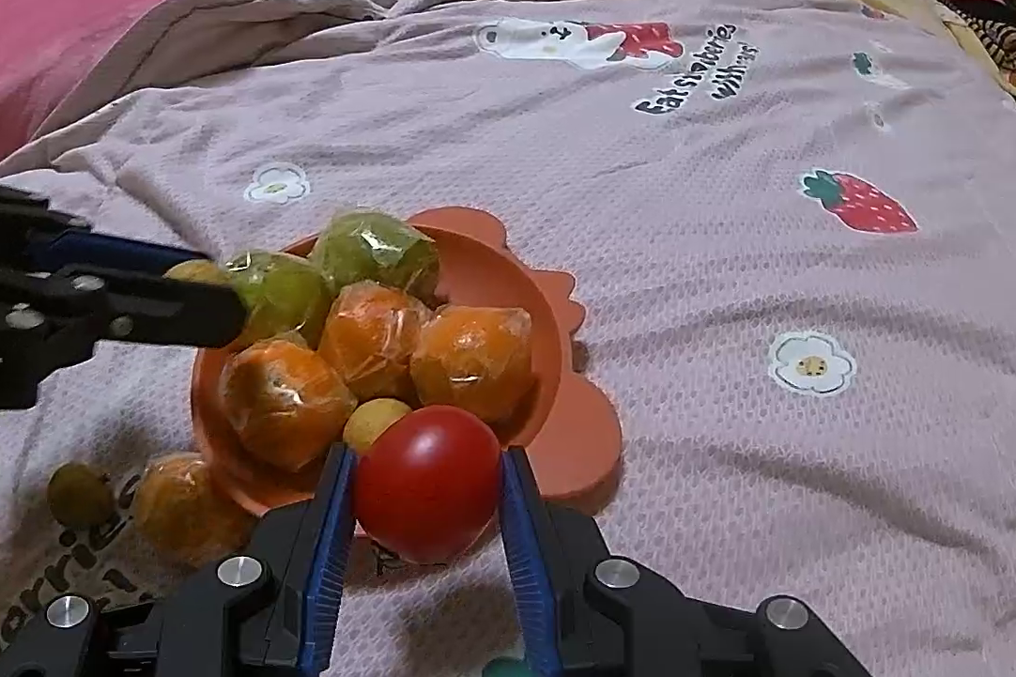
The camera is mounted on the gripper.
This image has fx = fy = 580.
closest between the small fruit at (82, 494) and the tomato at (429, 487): The tomato.
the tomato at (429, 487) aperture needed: 2.9 centimeters.
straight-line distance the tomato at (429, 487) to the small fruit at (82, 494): 14.8 centimeters.
